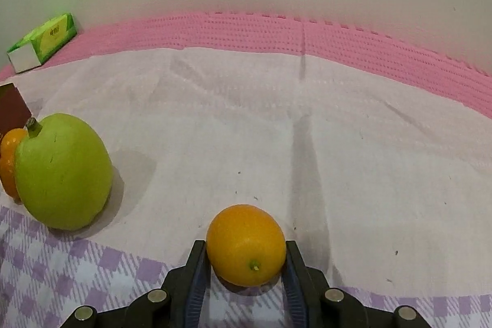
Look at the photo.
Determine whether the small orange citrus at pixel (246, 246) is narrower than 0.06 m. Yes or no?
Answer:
Yes.
